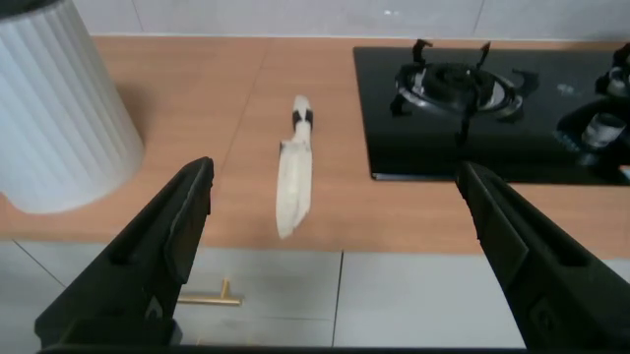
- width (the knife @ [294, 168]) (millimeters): 39
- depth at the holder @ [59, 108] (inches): 12.2
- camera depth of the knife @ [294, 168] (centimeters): 37.1
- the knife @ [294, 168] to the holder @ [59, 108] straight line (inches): 9.4
